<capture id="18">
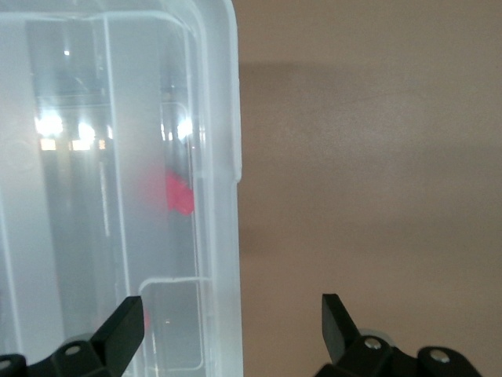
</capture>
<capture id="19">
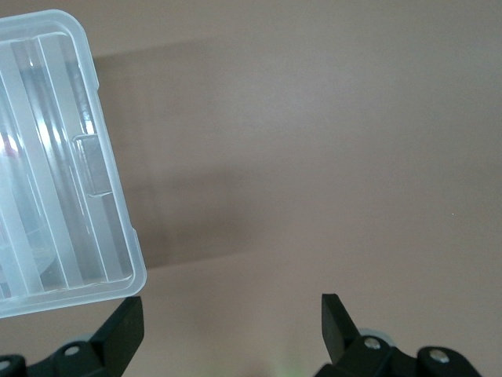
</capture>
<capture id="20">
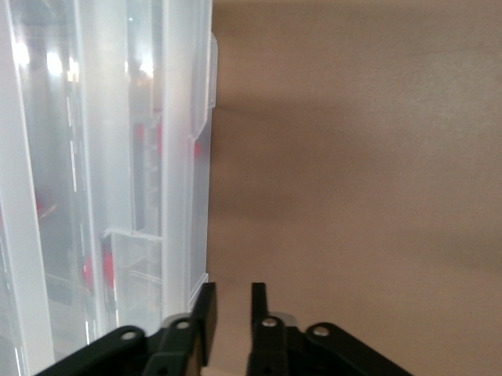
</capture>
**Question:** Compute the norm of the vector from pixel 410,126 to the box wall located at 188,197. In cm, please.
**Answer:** 19.7

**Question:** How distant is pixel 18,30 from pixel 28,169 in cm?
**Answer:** 10.4

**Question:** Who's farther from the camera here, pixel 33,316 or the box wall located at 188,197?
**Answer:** pixel 33,316

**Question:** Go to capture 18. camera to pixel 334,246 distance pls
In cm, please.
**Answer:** 34.0

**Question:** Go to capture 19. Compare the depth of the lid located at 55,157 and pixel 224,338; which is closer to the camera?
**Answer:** lid located at 55,157

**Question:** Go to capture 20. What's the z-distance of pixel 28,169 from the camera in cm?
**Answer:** 23.5

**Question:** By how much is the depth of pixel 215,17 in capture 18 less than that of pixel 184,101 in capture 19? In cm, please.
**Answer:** 38.2

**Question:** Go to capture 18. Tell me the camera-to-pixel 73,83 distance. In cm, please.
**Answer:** 26.2

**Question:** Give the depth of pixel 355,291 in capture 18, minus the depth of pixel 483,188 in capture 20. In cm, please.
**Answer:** 8.8

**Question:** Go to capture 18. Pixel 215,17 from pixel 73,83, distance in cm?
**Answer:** 15.0

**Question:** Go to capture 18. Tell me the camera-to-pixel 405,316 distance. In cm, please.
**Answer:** 35.2

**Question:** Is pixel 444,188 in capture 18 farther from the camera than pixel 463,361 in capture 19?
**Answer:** yes

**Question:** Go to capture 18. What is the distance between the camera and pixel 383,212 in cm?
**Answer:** 33.5

